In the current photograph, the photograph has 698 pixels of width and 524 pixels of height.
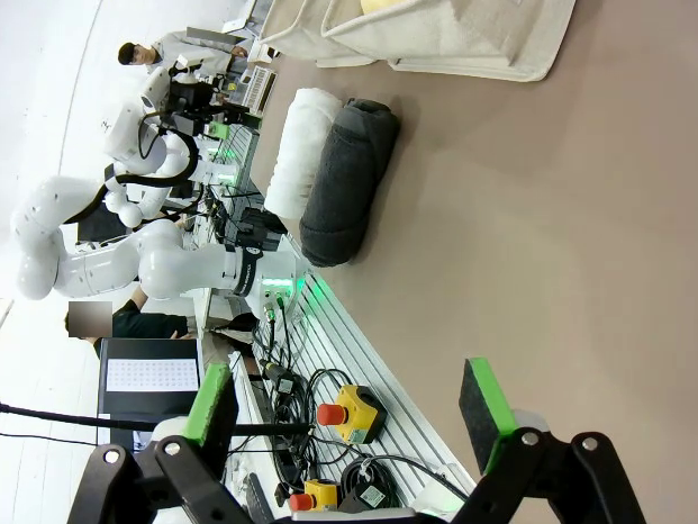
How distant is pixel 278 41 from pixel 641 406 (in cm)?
67.0

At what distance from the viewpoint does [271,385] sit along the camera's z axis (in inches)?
42.04

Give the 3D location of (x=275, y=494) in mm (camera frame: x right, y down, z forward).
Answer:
(-178, 560, 870)

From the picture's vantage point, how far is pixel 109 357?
3.830ft

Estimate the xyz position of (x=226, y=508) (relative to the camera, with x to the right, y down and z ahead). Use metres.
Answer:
(-0.029, 0.057, 0.080)

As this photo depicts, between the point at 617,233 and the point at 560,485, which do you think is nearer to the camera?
the point at 560,485

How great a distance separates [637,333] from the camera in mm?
208

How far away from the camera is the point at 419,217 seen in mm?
425

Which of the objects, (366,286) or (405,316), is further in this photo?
(366,286)

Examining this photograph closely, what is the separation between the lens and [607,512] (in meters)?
0.07

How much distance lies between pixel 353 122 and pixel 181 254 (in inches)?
24.77

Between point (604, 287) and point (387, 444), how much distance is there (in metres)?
0.50

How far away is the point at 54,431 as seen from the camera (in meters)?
2.25

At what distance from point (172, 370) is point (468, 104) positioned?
1.22 meters

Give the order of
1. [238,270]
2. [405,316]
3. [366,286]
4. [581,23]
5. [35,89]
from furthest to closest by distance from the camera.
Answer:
1. [35,89]
2. [238,270]
3. [366,286]
4. [405,316]
5. [581,23]

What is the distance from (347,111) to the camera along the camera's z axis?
456mm

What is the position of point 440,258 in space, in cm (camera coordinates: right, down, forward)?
(8.8, -0.4, 38.7)

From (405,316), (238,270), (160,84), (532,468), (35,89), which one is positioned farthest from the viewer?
(35,89)

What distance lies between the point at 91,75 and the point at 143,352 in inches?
153.51

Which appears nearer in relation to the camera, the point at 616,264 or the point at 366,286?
the point at 616,264

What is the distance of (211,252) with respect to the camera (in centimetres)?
96.4

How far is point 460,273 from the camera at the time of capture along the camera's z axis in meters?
0.36

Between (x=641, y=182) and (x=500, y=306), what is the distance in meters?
0.15
